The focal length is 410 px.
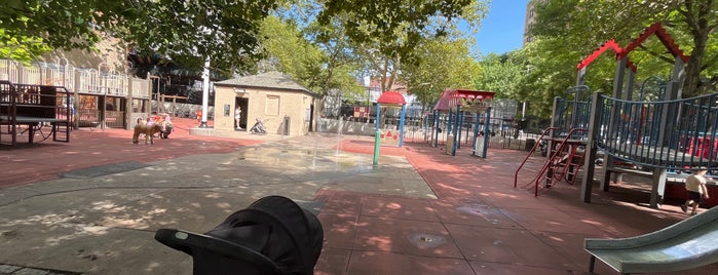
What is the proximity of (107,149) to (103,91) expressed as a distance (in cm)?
885

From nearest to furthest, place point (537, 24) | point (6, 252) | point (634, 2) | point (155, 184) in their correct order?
point (6, 252) < point (155, 184) < point (634, 2) < point (537, 24)

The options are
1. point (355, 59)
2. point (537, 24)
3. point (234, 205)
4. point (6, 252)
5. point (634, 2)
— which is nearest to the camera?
point (6, 252)

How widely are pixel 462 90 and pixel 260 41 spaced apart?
1361 centimetres

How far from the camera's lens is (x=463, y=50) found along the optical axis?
2862cm

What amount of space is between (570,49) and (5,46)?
22863 mm

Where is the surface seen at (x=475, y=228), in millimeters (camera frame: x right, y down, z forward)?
(1674, 1311, 5844)

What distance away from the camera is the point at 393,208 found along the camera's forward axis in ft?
22.1

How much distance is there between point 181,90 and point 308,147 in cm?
3284

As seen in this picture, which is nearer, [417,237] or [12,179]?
[417,237]

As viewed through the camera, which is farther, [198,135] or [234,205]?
[198,135]

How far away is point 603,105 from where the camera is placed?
819cm

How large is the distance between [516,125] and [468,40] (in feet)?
24.8

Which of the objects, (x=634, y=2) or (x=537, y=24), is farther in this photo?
(x=537, y=24)

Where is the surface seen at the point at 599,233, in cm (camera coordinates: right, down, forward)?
(359, 144, 606)

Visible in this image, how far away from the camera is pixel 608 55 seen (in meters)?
16.3

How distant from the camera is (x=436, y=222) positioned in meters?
6.05

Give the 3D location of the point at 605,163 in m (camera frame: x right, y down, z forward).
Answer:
(5.92, 0.63, 9.73)

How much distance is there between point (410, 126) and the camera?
3456 cm

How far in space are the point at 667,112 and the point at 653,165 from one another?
1.99 meters

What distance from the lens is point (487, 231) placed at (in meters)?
5.71

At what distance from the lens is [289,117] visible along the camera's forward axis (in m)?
23.5

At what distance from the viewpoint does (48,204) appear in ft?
18.3
